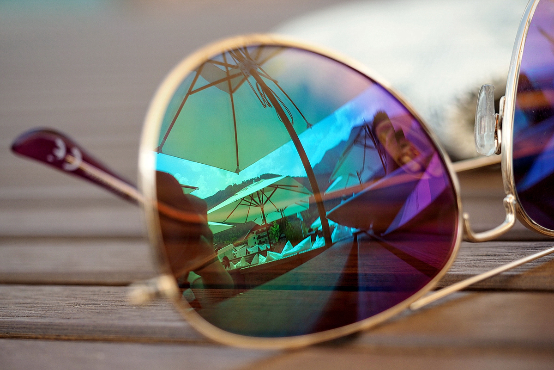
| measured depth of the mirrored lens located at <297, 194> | 0.074m |
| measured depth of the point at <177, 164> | 0.069m |
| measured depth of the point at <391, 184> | 0.079m |
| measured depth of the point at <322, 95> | 0.076m |
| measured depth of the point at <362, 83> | 0.077m |
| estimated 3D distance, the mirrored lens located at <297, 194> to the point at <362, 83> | 0.024m |
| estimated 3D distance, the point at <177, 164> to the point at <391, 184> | 0.040m |
